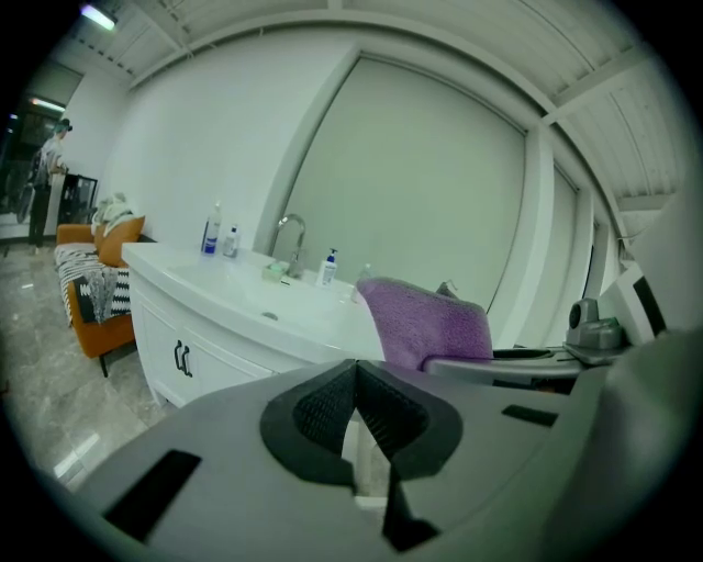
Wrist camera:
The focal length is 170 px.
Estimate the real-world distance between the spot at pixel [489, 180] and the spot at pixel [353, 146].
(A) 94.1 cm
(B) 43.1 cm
(A)
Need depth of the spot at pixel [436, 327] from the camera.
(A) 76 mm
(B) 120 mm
(B)
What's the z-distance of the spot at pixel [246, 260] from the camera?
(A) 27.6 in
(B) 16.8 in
(A)
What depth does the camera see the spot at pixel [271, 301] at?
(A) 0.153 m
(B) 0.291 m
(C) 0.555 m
(C)
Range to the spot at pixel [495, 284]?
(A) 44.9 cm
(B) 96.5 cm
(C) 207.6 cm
(B)
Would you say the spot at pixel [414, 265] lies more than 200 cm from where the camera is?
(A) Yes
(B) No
(B)
